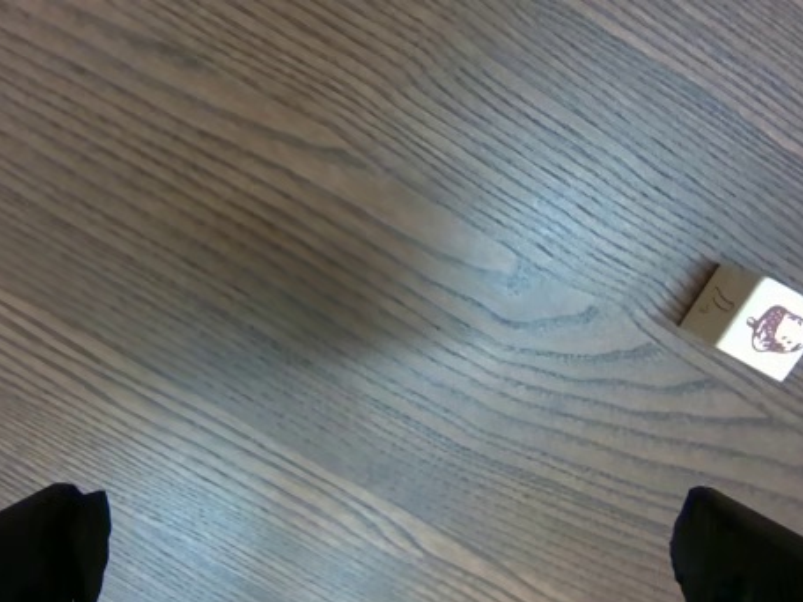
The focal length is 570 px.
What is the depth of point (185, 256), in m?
0.233
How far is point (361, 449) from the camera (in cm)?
25.3
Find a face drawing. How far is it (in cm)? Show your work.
Location: (782, 335)
Endpoints: (778, 307), (778, 352)
Apparent size = 352 − 307 = 45 px
Actual size ≈ 1.7 cm
Depth = focal length × actual size ÷ apparent size = 570 × 1.7 ÷ 45 = 21.5 cm
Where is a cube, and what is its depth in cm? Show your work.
Location: (751, 315)
Endpoints: (735, 356), (776, 282)
Apparent size = √((776 − 735)² + (356 − 282)²) = 85 px
Actual size ≈ 3.0 cm
Depth = focal length × actual size ÷ apparent size = 570 × 3.0 ÷ 85 = 20.1 cm
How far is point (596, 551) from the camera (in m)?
0.264
